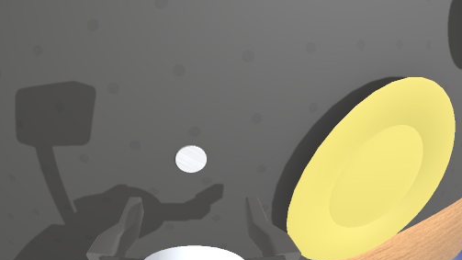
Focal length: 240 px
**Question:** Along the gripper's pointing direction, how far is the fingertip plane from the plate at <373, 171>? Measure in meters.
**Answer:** About 0.033 meters along the axis.

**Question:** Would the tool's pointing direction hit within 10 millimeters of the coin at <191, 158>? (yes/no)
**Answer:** no

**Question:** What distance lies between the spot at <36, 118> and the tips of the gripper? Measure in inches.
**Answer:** 5.3 inches from the fingertips.

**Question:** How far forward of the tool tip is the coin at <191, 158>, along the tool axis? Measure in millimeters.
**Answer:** Estimated 29 millimeters.

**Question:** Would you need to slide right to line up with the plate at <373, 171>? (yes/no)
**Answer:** yes

